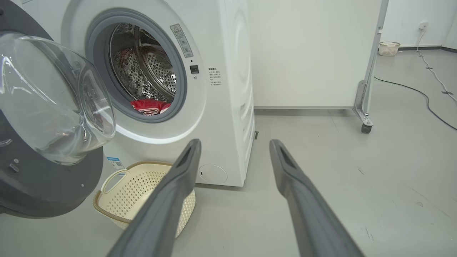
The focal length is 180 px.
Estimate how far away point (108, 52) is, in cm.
58.0
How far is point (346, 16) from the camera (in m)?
0.785
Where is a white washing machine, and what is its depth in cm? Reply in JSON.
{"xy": [194, 31], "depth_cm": 41.1}
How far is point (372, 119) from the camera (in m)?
1.048
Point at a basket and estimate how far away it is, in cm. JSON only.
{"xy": [118, 202], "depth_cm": 62.4}
